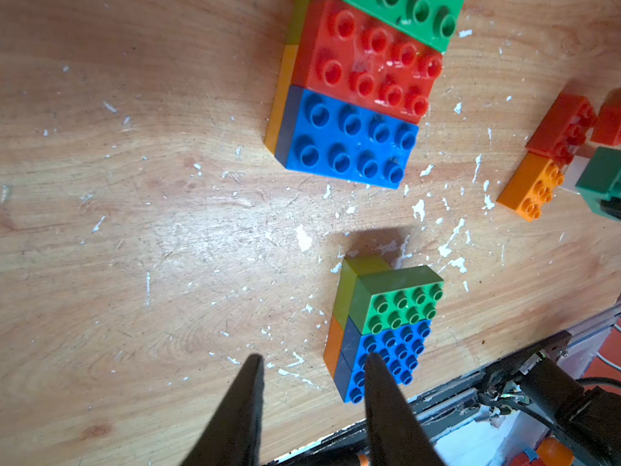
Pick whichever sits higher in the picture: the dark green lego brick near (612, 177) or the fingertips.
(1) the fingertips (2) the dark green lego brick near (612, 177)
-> 2
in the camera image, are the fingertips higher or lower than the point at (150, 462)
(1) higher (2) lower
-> 1
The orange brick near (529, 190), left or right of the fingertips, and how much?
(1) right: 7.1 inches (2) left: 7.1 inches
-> 1
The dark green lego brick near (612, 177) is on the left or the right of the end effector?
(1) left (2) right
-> 2
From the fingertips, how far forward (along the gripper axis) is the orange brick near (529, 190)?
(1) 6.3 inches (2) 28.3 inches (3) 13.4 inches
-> 1
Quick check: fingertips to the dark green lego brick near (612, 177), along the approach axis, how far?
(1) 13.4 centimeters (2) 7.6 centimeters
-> 1
